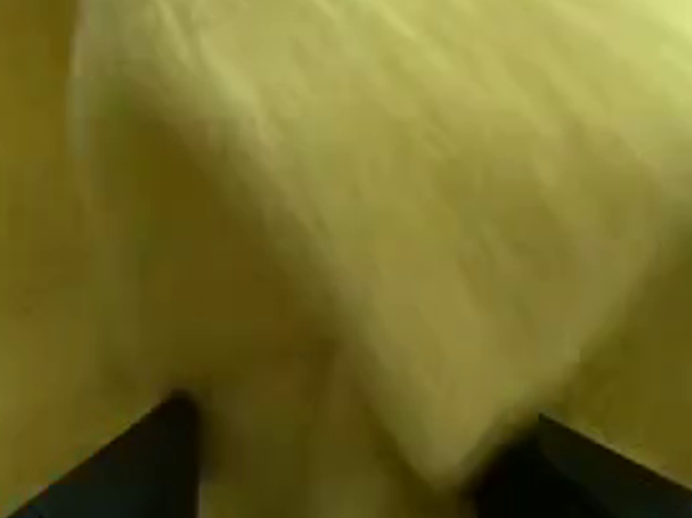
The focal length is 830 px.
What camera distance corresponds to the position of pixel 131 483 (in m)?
0.076

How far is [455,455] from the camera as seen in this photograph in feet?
0.302

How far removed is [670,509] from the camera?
7.6 cm

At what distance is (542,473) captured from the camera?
0.086 m

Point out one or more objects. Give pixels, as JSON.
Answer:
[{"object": "yellow towel", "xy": [509, 164]}]

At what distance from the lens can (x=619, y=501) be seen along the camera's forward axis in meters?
0.076

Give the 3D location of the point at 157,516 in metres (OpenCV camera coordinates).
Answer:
(-0.018, 0.025, 0.076)

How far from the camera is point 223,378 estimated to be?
0.099 meters

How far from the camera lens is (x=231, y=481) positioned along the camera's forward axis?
0.334ft

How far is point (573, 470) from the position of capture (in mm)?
83
